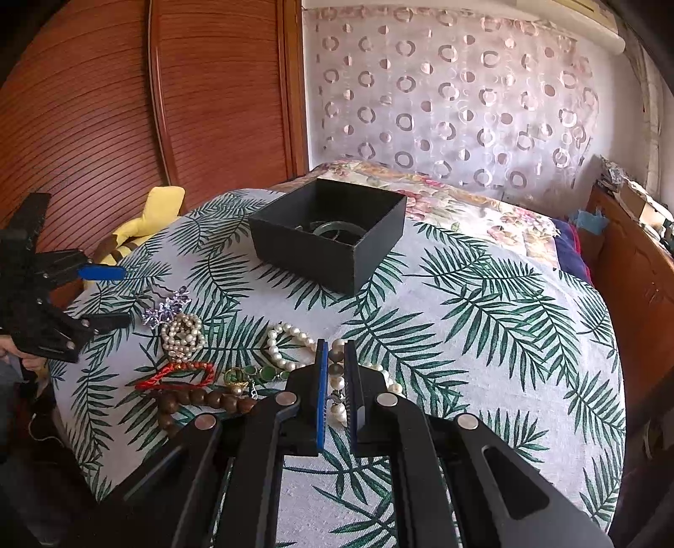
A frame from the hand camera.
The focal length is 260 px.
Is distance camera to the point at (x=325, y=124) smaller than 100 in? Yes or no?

Yes.

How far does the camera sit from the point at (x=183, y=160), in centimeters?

76.8 cm.

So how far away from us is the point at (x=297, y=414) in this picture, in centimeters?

7.5 cm.

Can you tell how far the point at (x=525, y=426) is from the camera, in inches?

5.1 in.

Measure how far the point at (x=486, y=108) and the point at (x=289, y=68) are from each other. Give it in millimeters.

1356 mm.

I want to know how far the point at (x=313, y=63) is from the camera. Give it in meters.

1.614 m.

